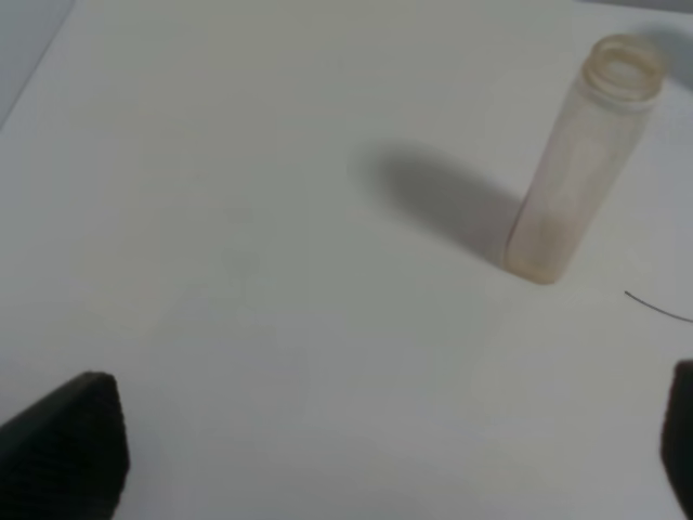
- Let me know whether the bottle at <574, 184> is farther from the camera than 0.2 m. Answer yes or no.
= Yes
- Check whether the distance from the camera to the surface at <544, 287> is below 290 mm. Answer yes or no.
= No
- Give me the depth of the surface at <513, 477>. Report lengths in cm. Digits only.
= 36.0
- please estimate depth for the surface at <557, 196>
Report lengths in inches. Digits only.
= 14.2
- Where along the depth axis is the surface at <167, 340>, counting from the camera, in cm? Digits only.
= 39.5
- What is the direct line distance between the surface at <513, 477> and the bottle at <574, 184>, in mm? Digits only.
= 161
